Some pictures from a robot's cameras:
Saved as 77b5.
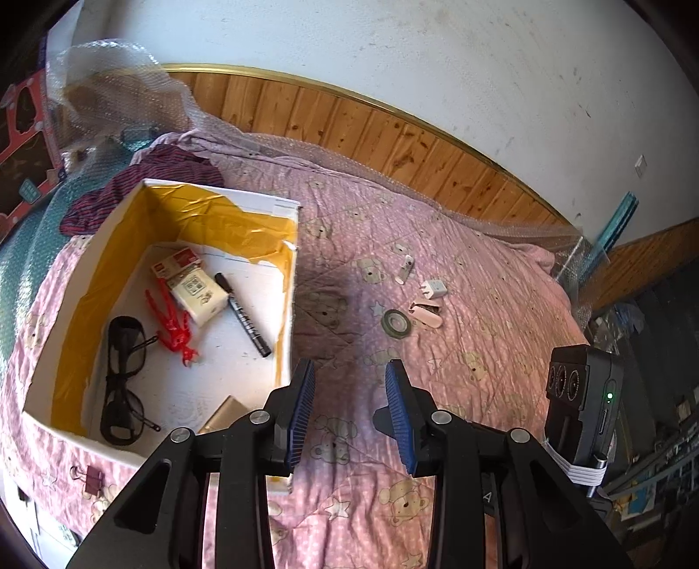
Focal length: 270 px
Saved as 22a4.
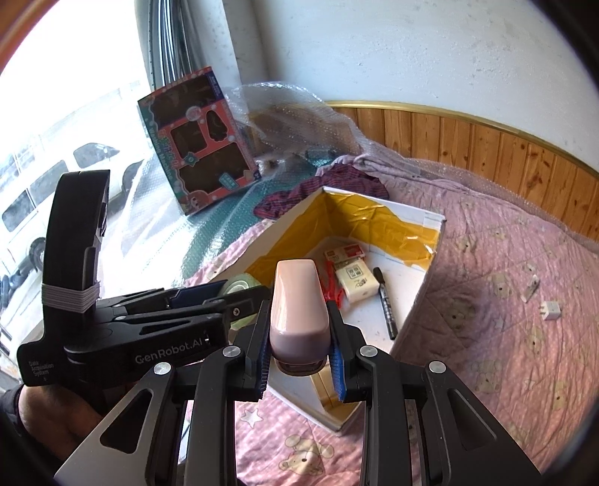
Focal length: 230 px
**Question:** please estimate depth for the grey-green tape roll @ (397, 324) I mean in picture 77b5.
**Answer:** 16.5 in

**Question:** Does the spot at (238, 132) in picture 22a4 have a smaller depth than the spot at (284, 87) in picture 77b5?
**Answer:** No

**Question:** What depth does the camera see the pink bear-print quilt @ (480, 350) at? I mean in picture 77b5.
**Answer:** 17.9 in

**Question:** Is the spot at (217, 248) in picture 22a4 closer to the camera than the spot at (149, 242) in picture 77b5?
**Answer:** No

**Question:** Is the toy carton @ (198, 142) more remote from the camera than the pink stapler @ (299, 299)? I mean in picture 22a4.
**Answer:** Yes

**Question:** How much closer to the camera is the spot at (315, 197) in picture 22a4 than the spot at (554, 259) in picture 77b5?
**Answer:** 17.1 in

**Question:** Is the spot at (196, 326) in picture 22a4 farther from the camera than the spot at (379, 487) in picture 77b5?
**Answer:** No

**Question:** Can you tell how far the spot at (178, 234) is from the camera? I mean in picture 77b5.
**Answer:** 12.7 in

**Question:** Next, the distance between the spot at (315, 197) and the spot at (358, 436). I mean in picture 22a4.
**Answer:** 14.7 in

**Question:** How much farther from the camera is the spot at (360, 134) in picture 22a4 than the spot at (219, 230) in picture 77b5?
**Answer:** 10.5 in

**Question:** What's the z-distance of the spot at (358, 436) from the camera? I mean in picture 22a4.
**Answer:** 7.7 in

